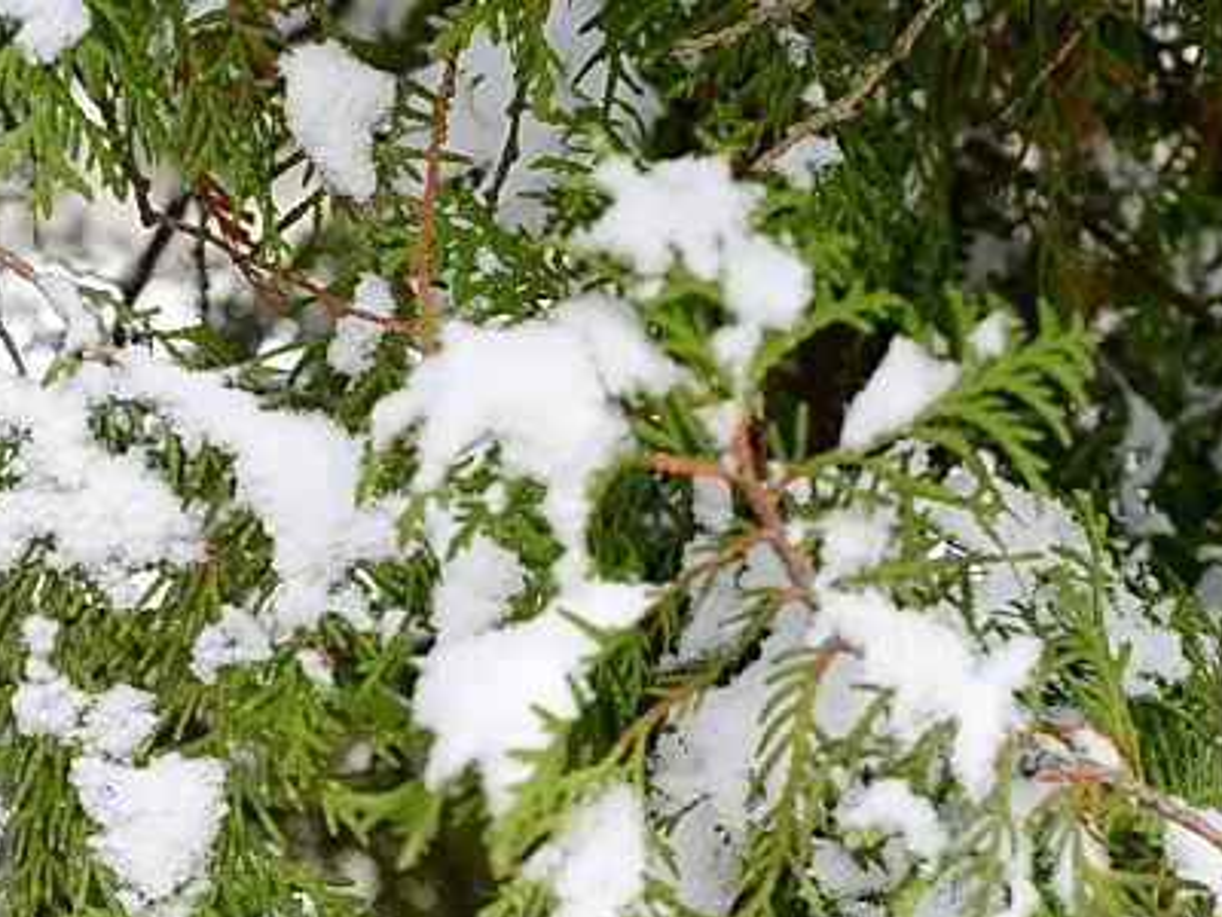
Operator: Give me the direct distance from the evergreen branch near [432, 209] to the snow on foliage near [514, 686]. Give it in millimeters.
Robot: 121 mm.
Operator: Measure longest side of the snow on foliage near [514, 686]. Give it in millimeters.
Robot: 44 mm.
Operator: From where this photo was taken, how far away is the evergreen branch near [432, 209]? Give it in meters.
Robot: 0.49 m.
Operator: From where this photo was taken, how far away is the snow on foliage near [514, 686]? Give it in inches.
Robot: 16 in.
